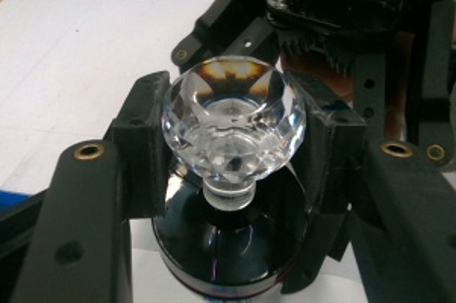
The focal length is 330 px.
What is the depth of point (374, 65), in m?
0.12
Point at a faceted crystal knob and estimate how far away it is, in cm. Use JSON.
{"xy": [234, 111], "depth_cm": 8.1}
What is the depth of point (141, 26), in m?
0.38
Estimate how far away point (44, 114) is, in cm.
29.1
